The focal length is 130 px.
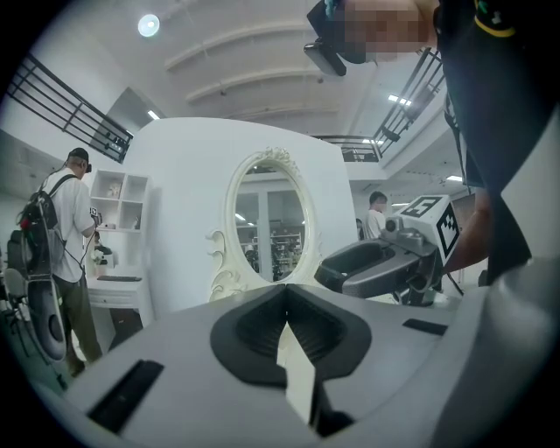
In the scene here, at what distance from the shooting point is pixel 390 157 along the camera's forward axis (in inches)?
92.86

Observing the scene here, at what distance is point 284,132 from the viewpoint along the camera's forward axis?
4.180ft

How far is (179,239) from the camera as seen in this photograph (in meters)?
1.214

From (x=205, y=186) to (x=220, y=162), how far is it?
31.6 centimetres

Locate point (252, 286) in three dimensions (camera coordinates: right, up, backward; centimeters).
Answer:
(-10.5, -23.6, -45.0)

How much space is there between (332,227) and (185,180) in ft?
5.419

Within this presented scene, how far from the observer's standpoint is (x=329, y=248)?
3.396 ft

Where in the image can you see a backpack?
(58, 237)

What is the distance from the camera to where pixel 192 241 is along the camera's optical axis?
1208 mm

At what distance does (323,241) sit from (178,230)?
4.862 feet

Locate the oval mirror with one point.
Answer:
(269,219)

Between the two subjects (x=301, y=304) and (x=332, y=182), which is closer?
(x=301, y=304)

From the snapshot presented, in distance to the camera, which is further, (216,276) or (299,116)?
(299,116)

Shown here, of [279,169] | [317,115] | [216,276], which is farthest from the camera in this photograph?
[317,115]

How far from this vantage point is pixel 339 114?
4124mm

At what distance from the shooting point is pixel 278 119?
177.45 inches

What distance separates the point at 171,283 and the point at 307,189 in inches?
65.53

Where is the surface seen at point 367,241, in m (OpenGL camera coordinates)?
(0.140, -0.032, -0.193)

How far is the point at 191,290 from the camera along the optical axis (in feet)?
3.715
